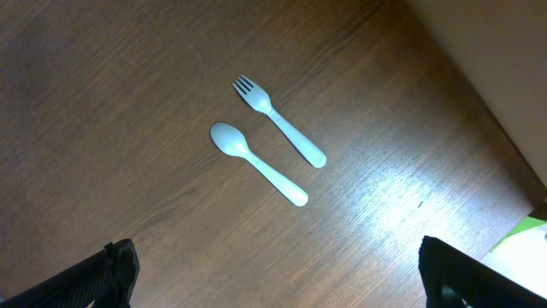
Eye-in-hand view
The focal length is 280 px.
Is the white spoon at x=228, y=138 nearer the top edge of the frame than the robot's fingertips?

Yes.

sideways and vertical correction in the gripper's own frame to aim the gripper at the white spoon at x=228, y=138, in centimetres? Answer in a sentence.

To line the gripper up with the white spoon at x=228, y=138 in its own frame, it should move 5.6 centimeters to the left and 5.8 centimeters down.

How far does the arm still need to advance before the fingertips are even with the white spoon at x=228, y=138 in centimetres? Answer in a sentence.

The forward distance from the fingertips along the approach axis to the white spoon at x=228, y=138 is 25.6 centimeters.

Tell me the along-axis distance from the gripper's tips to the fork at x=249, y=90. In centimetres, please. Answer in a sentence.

Counting only the direction the gripper points, the fork at x=249, y=90 is ahead of the jaw tips by 28.2 centimeters.

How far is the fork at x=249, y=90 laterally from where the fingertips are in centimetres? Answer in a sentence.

The arm's lateral step to align the jaws with the fork at x=249, y=90 is 2.9 centimeters to the left.

